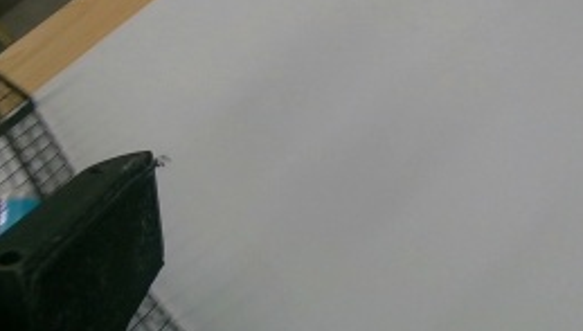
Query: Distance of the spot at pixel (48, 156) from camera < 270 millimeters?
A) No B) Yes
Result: A
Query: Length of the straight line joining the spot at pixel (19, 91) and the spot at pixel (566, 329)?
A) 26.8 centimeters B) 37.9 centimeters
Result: B
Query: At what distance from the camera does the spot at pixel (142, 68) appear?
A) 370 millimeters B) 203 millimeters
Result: A
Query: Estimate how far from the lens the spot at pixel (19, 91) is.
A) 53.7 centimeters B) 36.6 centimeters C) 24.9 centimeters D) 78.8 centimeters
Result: B
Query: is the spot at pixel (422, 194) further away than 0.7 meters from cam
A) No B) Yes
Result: A
